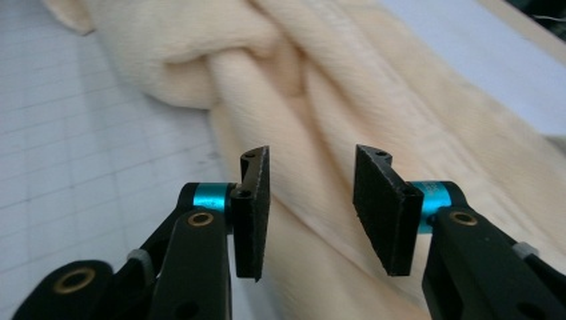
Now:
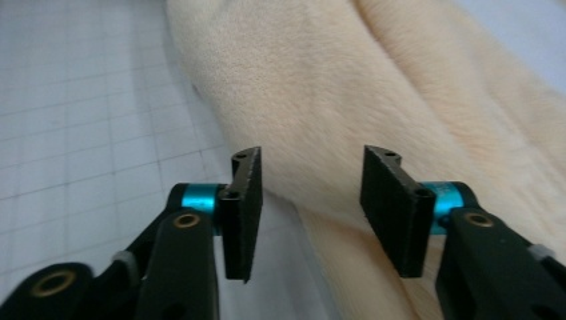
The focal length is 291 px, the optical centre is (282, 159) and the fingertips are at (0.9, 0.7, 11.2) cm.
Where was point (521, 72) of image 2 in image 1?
[441, 69]
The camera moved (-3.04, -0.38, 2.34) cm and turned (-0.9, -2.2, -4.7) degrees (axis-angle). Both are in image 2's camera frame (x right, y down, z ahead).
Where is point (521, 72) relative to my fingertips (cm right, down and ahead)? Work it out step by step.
Same point in image 1: (441, 69)
Lens distortion: small
With the camera's turn undone = (441, 69) rotated by (0.9, 2.2, 4.7) degrees = (464, 76)
Shift in x = 464 − 521 = -57 px
Pixels from centre = 464 − 282 = 182 px
Depth = (focal length × move right − pixels from centre × move ahead) ÷ shift = (291 × (-3.04) − 182 × 2.34) ÷ (-57) = (-884.64 − 425.88) ÷ (-57) = -1310.52 ÷ (-57) = 23.0 cm
Right of the camera ≈ 19.1 cm
Down from the camera ≈ -7.0 cm
From the fingertips = (right, down, depth) − fingertips = (19.1, -7.0, 23.0) − (0.9, 0.7, 11.2) = (18.2, -7.7, 11.8) cm
Between the fingers? no
